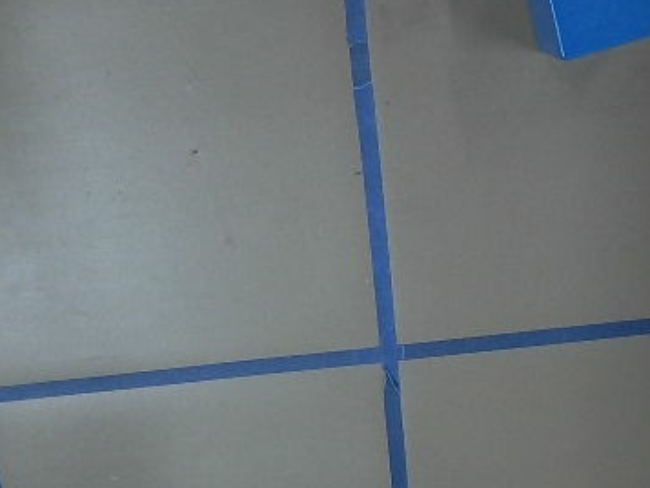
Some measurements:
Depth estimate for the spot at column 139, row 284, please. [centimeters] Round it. 48 cm
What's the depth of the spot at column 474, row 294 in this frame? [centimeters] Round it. 48 cm
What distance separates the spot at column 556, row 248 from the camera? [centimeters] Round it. 47 cm
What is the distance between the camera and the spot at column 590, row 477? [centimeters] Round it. 51 cm
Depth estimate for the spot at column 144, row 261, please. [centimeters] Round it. 48 cm
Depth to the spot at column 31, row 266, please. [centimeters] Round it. 48 cm
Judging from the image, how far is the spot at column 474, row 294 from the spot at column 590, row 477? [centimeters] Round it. 14 cm
